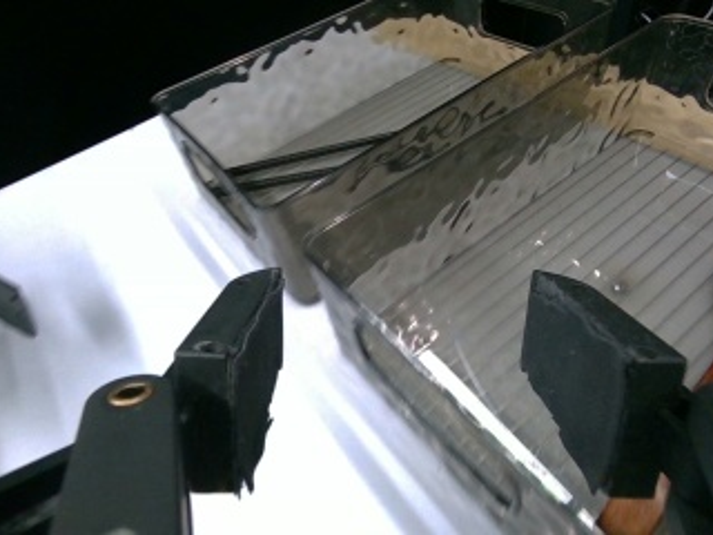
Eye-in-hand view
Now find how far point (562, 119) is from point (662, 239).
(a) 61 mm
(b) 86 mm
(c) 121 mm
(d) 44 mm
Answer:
b
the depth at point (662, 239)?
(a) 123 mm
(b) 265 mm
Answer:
b
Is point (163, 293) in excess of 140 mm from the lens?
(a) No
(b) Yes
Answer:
b
